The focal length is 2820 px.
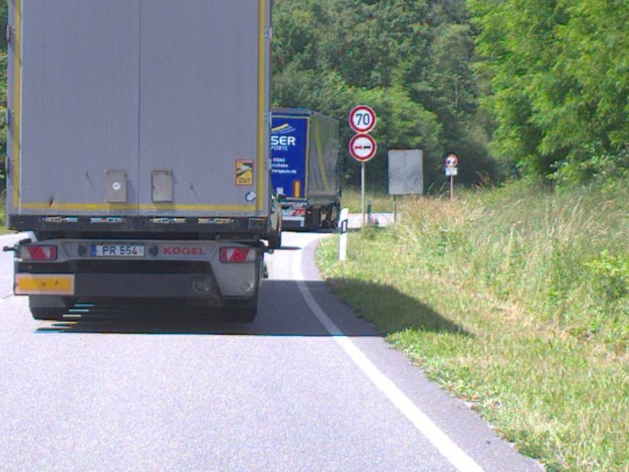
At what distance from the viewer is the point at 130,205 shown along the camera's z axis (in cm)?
2643

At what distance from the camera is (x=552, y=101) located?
69.1 metres

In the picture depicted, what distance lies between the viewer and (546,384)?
20502mm

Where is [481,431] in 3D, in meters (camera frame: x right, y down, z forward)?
(1.01, 1.17, 17.16)

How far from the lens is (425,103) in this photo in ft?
254

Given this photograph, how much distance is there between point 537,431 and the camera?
16.4m

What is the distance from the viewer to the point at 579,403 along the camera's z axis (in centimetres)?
1880

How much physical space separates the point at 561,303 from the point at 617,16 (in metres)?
17.0

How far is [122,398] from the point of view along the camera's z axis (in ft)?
63.0

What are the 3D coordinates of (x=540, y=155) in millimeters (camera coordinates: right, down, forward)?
(5878, -2079, 73896)

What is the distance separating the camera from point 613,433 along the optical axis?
656 inches

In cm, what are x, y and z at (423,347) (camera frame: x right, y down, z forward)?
(98, 99, 2538)

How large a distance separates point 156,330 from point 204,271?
2.68ft

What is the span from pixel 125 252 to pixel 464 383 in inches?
265

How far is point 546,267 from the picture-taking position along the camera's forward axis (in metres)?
35.5

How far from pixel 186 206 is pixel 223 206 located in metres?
0.35
